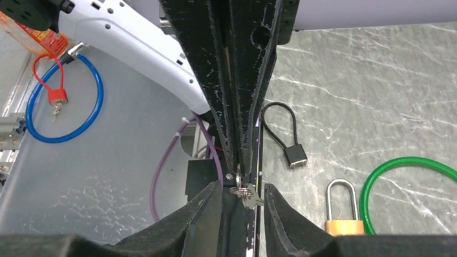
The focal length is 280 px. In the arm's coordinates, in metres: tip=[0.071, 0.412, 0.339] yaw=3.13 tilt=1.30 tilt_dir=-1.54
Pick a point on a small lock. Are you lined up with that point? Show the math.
Small lock: at (339, 227)
Spot straight below the gripper: (276, 251)
Offset right in the image ≈ 0.098 m
Offset up in the image ≈ 0.031 m
Image right, in the arm's axes = (cos(yaw), sin(yaw)) = (cos(3.13), sin(3.13)) = (-1.000, 0.012)
Image up, in the arm's axes = (-sin(yaw), cos(yaw)) = (-0.012, -1.000)
Move = offset right * image right + offset up * image up = 0.098 * (-1.000, 0.012) + 0.031 * (-0.012, -1.000) = (-0.098, -0.030) m
New position = tip + move = (0.071, 0.412) + (-0.098, -0.030) = (-0.027, 0.382) m
Length of the move = sqrt((-0.098)^2 + (-0.030)^2) = 0.102 m
Lined up (within 0.02 m)? 0.102 >= 0.02, so no
